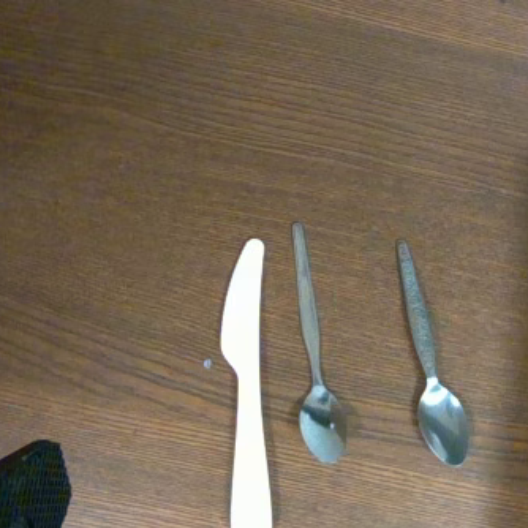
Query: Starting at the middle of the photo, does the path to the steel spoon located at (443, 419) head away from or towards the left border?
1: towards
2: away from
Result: 2
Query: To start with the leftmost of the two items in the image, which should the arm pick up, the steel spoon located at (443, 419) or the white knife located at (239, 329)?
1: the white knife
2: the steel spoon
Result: 1
